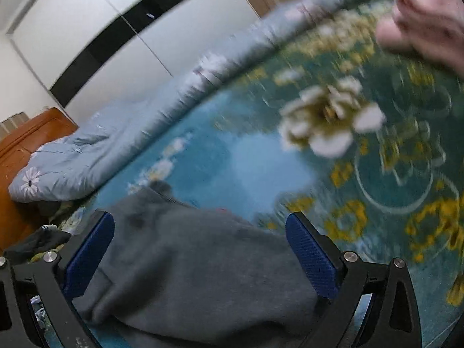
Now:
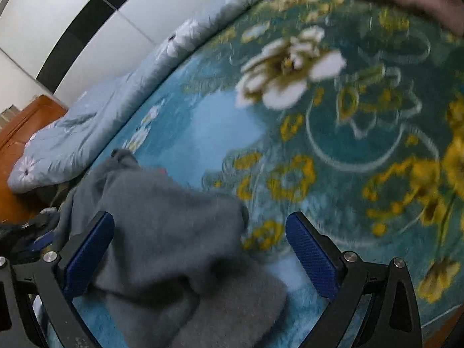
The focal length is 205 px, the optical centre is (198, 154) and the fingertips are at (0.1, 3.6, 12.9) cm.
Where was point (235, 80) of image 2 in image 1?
[276, 123]
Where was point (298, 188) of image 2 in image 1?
[352, 230]
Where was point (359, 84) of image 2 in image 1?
[398, 137]
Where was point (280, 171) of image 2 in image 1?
[335, 215]
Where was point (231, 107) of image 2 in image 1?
[276, 149]
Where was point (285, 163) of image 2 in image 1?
[340, 208]
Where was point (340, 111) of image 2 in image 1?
[384, 162]
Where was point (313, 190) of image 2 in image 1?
[366, 231]
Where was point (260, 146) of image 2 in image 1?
[313, 190]
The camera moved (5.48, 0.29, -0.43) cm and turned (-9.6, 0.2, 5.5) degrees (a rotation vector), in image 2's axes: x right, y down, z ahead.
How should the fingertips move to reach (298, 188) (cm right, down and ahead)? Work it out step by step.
Same point in image 1: (352, 230)
Lens distortion: too large to triangulate
Estimated depth ~ 12.9 cm
Right of the camera ~ 6.9 cm
Down from the camera ~ 2.4 cm
From the fingertips = (right, down, depth) - fingertips = (6.9, 2.4, 12.9) - (0.1, 3.6, 12.9) = (6.8, -1.2, 0.0) cm
Between the fingers? no
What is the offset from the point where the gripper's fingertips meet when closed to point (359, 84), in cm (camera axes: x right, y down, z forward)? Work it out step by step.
Same point in image 1: (398, 137)
Lens distortion: too large to triangulate
Estimated depth ~ 12.5 cm
Right of the camera ~ 13.6 cm
Down from the camera ~ -5.9 cm
From the fingertips = (right, down, depth) - fingertips = (13.6, -5.9, 12.5) - (0.1, 3.6, 12.9) = (13.5, -9.5, -0.4) cm
Between the fingers? no
